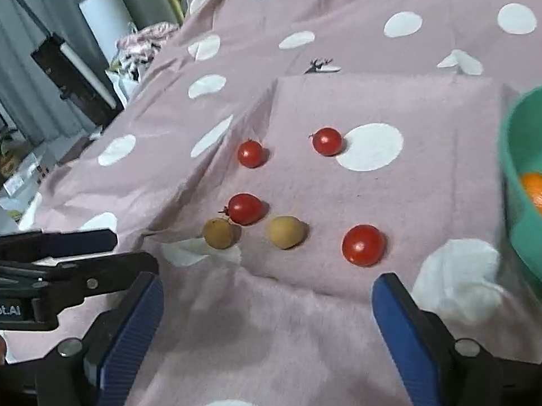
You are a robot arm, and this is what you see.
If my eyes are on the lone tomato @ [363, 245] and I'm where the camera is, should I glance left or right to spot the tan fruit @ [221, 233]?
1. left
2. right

1.

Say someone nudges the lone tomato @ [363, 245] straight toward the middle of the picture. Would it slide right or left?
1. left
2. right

1.

